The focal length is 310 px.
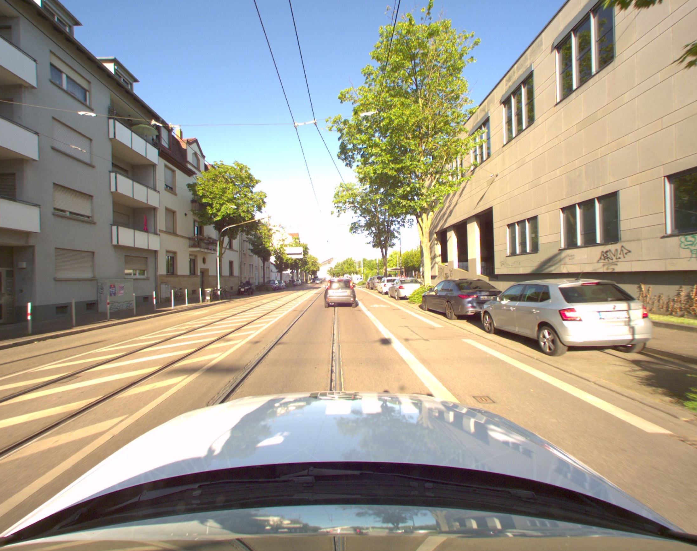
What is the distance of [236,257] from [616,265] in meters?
34.4

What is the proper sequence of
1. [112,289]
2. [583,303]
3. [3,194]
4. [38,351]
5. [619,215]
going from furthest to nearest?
[112,289] > [3,194] > [619,215] > [38,351] > [583,303]

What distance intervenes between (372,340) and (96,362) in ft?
18.8

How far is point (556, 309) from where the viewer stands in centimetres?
614

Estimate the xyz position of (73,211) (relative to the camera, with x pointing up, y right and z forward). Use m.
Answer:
(2.94, -12.94, 13.55)

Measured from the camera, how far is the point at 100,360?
5.78 metres

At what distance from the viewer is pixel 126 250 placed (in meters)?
17.0

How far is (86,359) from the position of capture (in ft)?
19.5

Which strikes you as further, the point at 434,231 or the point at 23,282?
the point at 434,231

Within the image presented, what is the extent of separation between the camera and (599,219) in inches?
445

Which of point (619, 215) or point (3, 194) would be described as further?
point (3, 194)

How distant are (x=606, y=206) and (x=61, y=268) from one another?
21.7 meters

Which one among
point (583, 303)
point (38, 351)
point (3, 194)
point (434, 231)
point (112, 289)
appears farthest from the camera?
point (434, 231)

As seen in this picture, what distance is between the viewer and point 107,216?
15.6 metres

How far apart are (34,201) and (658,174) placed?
21.6m

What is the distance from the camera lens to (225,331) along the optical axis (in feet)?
29.0

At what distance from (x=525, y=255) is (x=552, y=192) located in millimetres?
3167

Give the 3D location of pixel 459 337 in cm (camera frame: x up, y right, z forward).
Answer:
(-157, 281, 801)

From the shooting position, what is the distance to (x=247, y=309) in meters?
15.5

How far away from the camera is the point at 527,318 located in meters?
6.96

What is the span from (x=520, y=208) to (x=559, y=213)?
8.82 ft

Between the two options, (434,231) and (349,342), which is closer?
(349,342)

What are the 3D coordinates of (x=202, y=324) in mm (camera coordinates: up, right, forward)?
(-1691, -5160, 10460)
